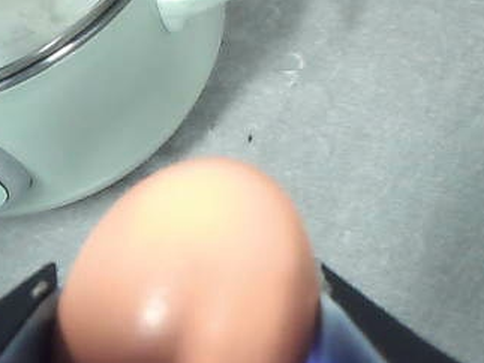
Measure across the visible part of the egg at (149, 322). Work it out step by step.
Actual size ≈ 4.3 cm
Edge pixels: (56, 322), (315, 322)
Size in the image = 315 - 56 = 259 px
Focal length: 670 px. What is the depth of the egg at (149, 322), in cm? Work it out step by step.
Distance from the camera = focal length × actual size / size in the image = 670 × 4.3 / 259 = 11.1 cm
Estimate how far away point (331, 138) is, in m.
0.382
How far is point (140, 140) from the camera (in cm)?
34.3
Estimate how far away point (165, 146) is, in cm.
39.6
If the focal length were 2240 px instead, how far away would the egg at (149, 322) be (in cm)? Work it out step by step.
Distance from the camera = focal length × actual size / size in the image = 2240 × 4.3 / 259 = 37.2 cm
